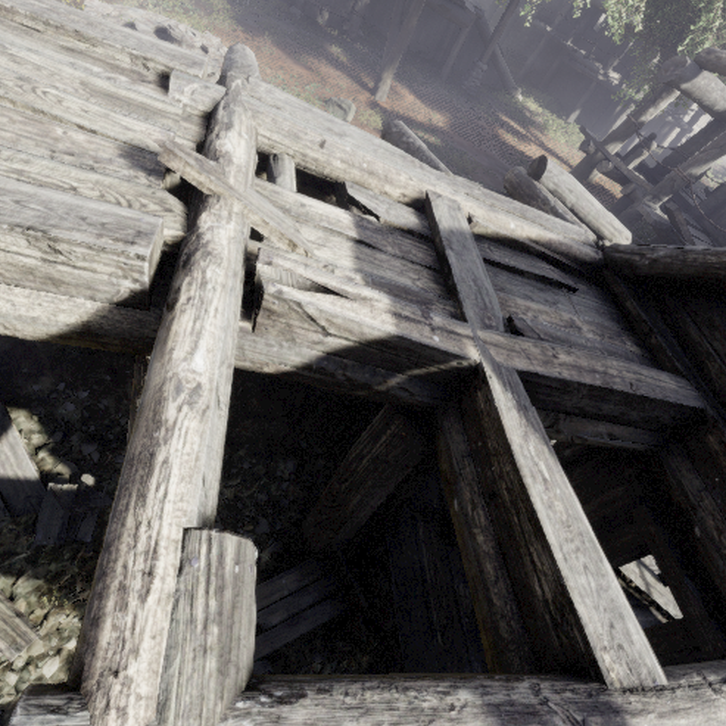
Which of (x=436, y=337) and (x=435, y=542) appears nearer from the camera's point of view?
(x=436, y=337)

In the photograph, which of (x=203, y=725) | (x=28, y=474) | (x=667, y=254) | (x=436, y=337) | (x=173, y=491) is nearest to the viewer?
(x=203, y=725)

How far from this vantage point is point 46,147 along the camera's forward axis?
9.74ft

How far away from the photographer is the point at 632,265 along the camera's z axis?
520 cm

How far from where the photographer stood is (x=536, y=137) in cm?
2200

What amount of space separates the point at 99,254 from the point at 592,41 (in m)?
33.6

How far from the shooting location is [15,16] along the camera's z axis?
3723 millimetres

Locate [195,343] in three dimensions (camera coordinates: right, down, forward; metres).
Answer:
(-0.79, -0.09, 2.25)

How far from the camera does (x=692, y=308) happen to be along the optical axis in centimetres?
470

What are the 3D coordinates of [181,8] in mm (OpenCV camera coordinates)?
(-5359, -10512, 14717)

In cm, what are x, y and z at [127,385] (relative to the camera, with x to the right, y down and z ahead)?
(-309, 30, 628)

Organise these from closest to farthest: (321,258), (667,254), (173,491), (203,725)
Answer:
1. (203,725)
2. (173,491)
3. (321,258)
4. (667,254)

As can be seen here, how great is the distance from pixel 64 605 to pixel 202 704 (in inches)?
187

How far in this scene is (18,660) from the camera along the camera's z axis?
15.3ft

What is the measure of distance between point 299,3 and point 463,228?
1938 centimetres

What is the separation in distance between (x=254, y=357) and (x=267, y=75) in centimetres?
1372

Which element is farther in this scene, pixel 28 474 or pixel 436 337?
pixel 28 474

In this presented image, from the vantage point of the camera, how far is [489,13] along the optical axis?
96.4ft

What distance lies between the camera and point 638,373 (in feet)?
13.3

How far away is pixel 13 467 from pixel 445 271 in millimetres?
5115

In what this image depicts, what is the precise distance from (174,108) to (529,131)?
22.2 meters

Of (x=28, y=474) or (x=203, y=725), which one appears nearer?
(x=203, y=725)

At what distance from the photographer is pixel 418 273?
158 inches
